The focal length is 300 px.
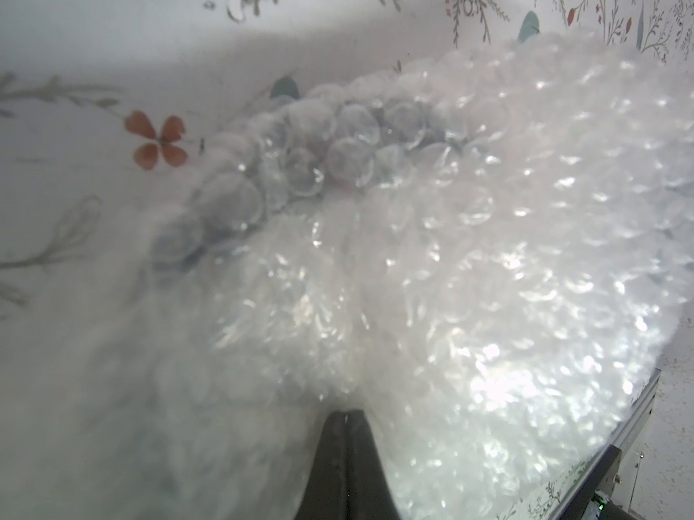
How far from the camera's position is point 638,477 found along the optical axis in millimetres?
546

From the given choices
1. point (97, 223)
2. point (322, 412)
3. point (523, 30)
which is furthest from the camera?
point (523, 30)

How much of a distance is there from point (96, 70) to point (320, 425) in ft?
0.32

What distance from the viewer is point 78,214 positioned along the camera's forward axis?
0.207 ft

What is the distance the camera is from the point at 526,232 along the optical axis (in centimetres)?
7.6

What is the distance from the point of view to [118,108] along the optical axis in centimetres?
6.2

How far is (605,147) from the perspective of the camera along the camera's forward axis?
2.85 inches

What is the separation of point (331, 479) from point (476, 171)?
0.08 metres

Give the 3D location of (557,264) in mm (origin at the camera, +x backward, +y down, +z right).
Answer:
(-76, 1, 55)

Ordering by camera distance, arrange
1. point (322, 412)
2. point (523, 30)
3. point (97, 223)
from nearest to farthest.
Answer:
point (97, 223)
point (322, 412)
point (523, 30)

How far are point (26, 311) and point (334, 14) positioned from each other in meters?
0.10

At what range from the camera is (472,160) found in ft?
0.26

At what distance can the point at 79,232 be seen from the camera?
6.4 centimetres

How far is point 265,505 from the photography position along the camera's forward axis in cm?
8.5

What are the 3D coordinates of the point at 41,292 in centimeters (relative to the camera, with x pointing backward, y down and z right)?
(-6.4, 0.6, -6.2)

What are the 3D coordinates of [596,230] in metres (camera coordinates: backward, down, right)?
(-0.073, -0.007, 0.063)

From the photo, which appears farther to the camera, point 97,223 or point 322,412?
point 322,412

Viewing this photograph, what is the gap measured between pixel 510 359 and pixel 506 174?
0.05 metres

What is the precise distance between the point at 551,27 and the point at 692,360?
60.9 centimetres

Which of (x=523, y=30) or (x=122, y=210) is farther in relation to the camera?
(x=523, y=30)

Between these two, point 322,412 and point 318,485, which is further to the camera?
point 322,412

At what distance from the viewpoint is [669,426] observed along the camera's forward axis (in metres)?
0.49

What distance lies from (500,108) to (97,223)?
0.10 meters
